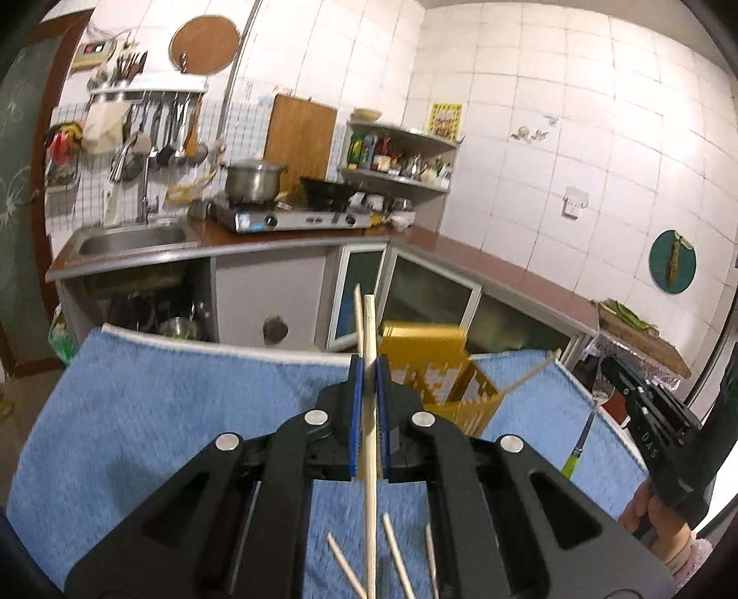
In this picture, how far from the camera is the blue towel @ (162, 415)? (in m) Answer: Somewhere near 0.27 metres.
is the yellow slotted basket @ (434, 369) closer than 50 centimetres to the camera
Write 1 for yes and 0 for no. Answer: 1
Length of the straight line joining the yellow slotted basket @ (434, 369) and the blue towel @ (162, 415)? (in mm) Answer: Close to 356 millimetres.
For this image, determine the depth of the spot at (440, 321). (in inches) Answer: 54 inches, roughly.
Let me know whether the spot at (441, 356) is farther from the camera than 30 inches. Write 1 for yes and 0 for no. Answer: 0
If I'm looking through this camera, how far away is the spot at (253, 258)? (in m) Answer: It's about 1.03 metres away.
